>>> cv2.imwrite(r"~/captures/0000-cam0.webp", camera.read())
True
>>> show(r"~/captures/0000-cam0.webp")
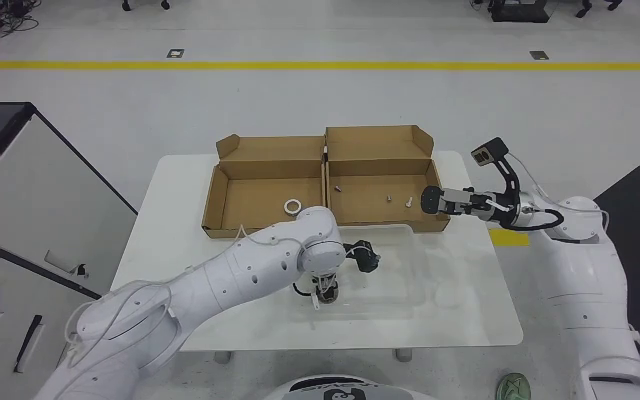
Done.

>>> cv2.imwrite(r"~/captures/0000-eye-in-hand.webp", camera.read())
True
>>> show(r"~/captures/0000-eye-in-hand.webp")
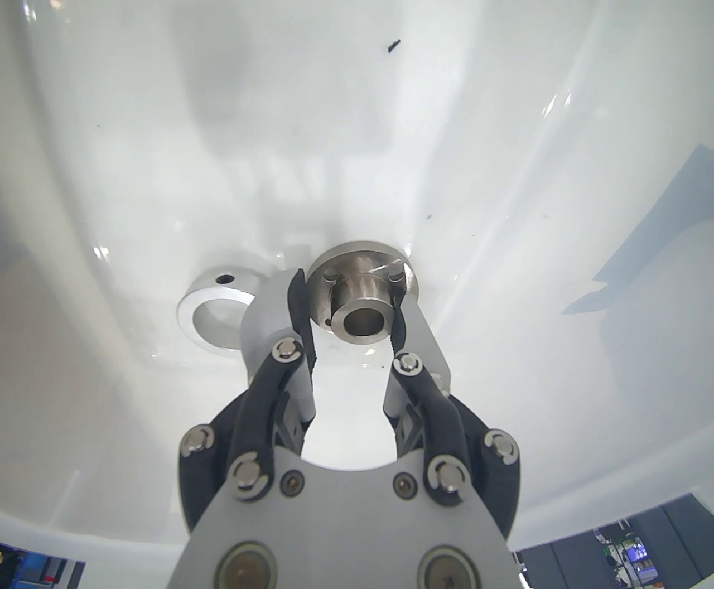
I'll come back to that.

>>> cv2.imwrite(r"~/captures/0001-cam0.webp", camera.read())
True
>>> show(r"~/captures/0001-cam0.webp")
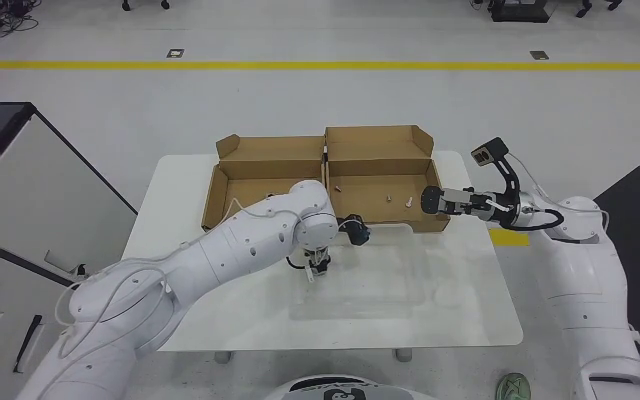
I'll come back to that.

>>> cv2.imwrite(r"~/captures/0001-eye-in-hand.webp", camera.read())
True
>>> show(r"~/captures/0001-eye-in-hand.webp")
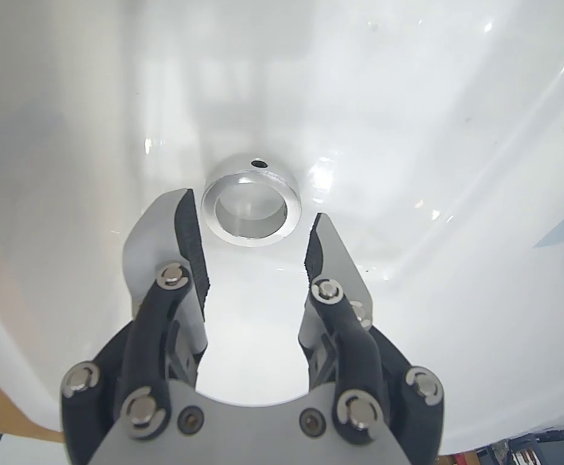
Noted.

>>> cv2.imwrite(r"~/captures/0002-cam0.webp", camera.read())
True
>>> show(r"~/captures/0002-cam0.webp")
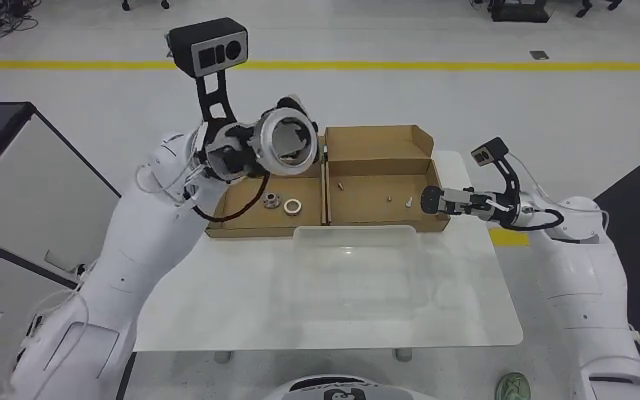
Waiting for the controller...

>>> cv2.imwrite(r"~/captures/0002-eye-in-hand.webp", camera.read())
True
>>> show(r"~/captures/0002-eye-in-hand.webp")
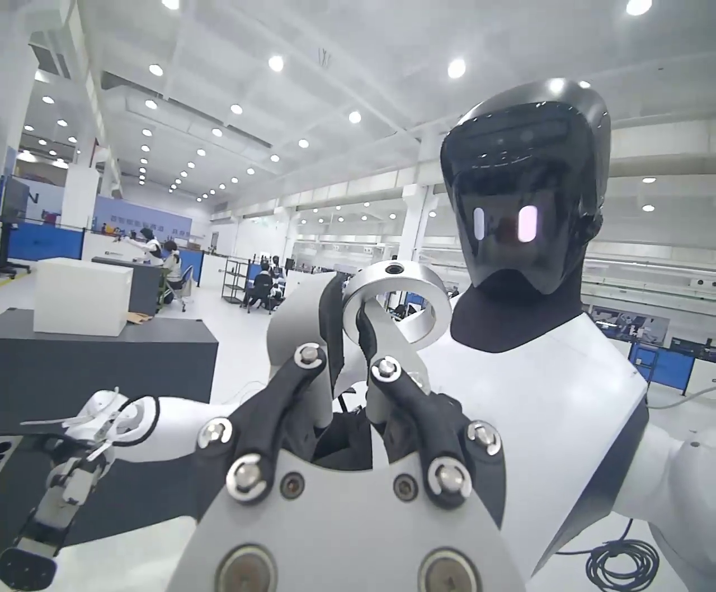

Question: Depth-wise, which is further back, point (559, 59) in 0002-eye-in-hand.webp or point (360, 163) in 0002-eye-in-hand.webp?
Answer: Point (360, 163) in 0002-eye-in-hand.webp.

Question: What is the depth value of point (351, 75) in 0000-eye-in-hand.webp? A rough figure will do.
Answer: 8 cm.

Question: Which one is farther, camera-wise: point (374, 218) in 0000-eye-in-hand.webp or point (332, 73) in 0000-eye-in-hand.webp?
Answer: Point (374, 218) in 0000-eye-in-hand.webp.

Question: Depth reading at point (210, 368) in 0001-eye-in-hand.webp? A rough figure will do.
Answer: 30 cm.

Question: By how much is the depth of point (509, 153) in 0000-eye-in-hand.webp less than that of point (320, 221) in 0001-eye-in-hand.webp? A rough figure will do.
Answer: 3 cm.

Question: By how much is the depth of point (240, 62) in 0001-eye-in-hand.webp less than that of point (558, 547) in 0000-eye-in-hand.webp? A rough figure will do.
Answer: 323 cm.

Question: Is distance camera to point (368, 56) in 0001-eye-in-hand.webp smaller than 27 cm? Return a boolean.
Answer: True

